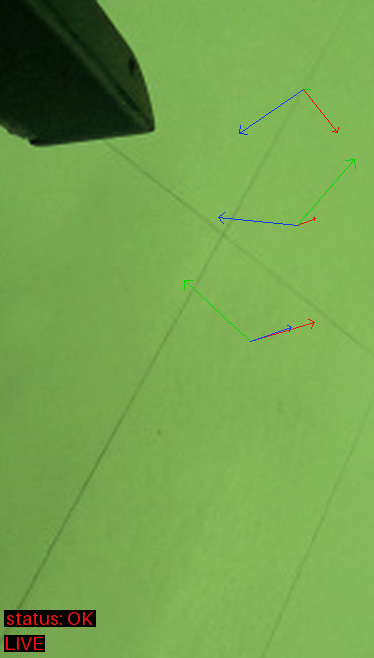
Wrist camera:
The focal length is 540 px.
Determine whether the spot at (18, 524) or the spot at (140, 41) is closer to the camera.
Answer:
The spot at (18, 524).
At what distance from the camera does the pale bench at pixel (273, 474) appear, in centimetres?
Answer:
20.4 centimetres.
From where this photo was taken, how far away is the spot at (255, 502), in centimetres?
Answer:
19.9 centimetres.
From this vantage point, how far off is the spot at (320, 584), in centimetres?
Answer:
21.0 centimetres.
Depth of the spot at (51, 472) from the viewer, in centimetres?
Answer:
16.8 centimetres.
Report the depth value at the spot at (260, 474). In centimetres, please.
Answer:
20.1 centimetres.
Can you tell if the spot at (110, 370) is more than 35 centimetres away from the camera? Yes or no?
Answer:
No.
